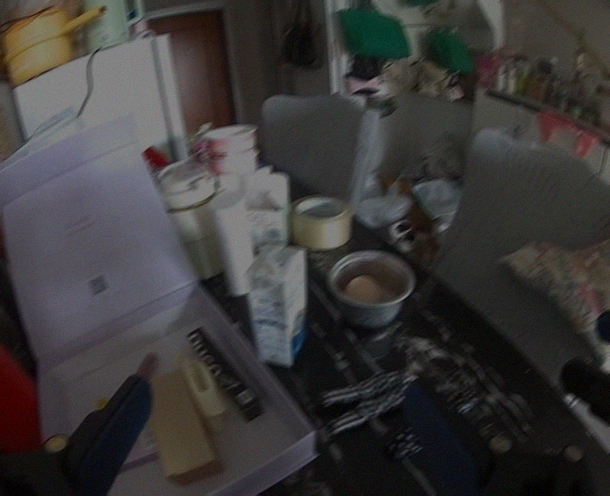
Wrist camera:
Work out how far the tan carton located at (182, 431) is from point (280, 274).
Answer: ~154 mm
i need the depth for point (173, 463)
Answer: ~177 mm
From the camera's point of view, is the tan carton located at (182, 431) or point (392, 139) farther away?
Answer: point (392, 139)
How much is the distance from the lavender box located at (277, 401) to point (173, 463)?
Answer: ~105 mm
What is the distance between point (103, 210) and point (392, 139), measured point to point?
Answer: ~2189 mm
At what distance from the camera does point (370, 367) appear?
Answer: ~305 mm
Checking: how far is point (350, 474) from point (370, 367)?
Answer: ~120 mm
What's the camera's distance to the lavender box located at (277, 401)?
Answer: ~241 mm
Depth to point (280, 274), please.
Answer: ~246 mm
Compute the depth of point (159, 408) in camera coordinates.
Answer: ~218 mm
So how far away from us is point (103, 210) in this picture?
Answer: ~318 mm
